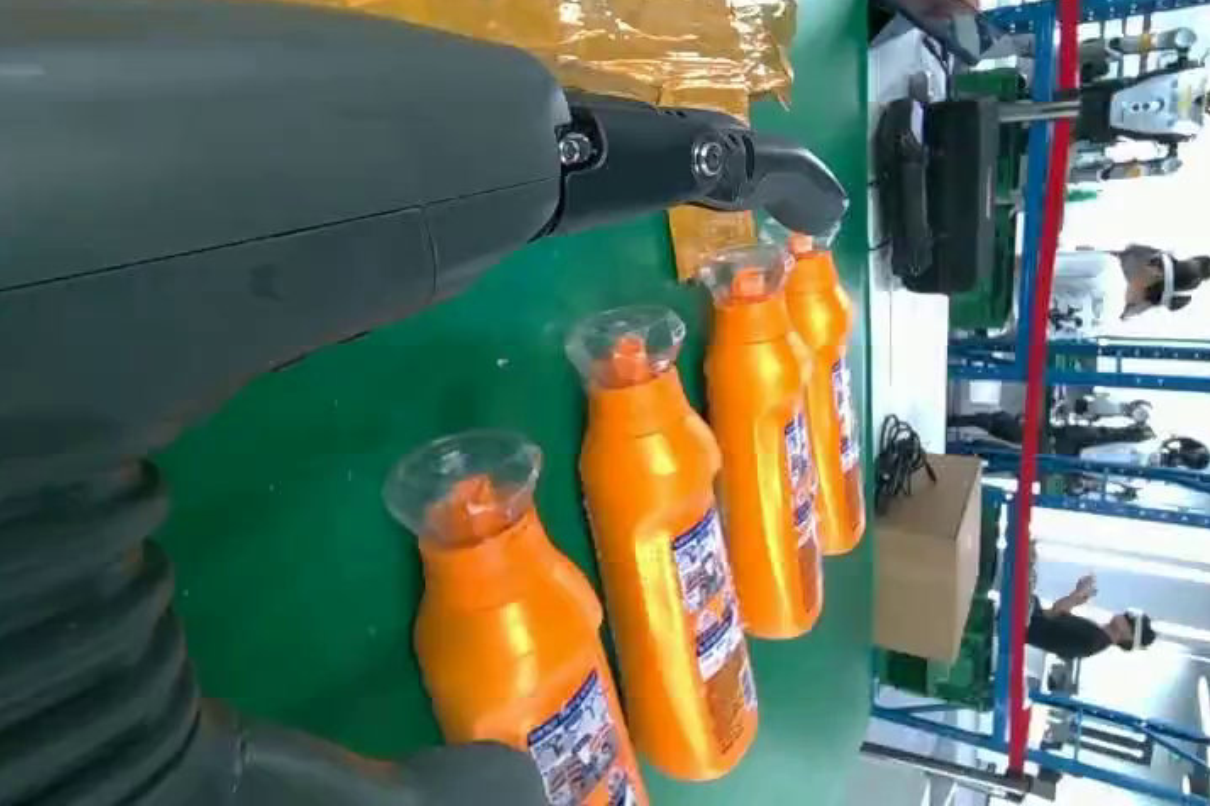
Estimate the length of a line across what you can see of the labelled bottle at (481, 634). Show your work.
Actual size ≈ 7.7 cm
Edges: (415, 650), (598, 607)
Apparent size = √((598 - 415)² + (650 - 607)²) = 188 px
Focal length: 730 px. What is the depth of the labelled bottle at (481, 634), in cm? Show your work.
Distance from the camera = focal length · actual size / apparent size = 730 · 7.7 / 188 = 29.9 cm
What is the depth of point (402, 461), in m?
0.283
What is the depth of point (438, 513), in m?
0.268
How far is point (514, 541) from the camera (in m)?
0.284
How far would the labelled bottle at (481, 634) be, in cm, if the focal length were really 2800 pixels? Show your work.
Distance from the camera = focal length · actual size / apparent size = 2800 · 7.7 / 188 = 114.7 cm
